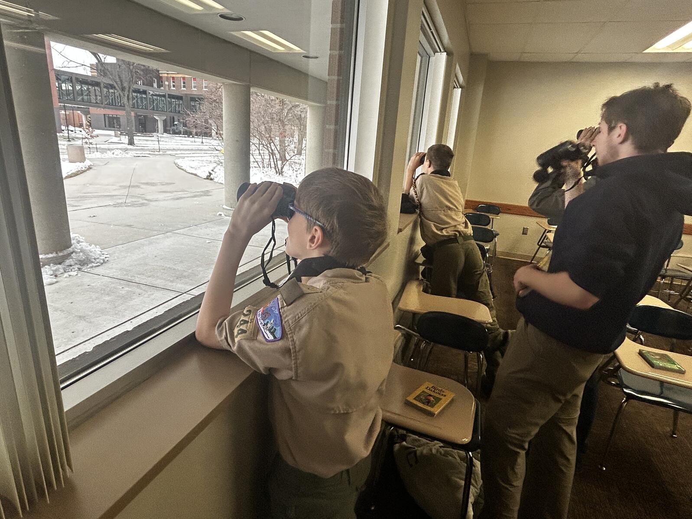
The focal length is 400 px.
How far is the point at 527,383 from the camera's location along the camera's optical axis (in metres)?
1.36

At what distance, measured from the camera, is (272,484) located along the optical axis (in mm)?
1015

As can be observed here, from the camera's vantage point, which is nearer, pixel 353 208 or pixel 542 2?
pixel 353 208

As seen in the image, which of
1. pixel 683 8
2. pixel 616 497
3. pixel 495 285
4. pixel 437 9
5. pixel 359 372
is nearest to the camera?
pixel 359 372

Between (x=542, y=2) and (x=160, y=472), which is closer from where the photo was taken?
(x=160, y=472)

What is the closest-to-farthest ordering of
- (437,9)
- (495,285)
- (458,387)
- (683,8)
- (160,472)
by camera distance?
(160,472)
(458,387)
(437,9)
(683,8)
(495,285)

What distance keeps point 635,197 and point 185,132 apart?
119cm

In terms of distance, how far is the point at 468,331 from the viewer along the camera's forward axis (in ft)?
5.91

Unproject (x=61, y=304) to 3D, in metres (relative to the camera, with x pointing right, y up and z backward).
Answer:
(-0.49, -0.08, -0.70)

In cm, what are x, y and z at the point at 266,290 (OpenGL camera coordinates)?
(-25, -10, -129)

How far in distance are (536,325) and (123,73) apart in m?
1.34

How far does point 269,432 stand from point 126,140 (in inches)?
32.5

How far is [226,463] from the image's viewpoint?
3.04 feet

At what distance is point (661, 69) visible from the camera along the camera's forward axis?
486cm

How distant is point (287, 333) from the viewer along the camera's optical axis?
77cm

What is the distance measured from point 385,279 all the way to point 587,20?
311 centimetres

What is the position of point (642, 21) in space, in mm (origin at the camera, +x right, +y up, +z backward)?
(2525, 2022, -3400)

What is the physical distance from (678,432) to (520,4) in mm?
3126

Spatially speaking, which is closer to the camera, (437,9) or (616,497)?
(616,497)

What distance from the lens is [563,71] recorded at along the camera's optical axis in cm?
516

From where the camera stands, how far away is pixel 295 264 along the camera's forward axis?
3.90ft

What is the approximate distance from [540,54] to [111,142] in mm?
5404

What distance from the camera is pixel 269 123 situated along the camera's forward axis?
4.36 feet
